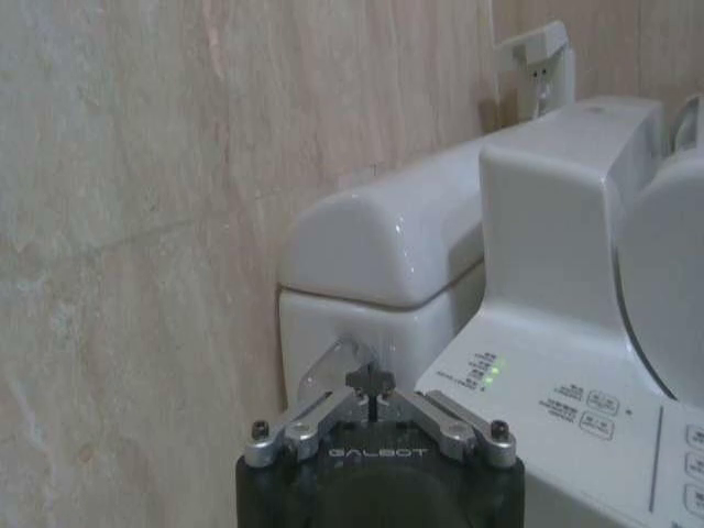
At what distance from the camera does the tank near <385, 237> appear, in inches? Maybe 9.6 in.
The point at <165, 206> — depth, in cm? I'd say 27.1 cm.
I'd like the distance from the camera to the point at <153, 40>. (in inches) About 10.7 in from the camera.
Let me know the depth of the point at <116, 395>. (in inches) Roughly 9.4 in.
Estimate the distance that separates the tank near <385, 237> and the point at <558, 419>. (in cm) It comes to 13.1 cm.
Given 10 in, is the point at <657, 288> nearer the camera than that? Yes
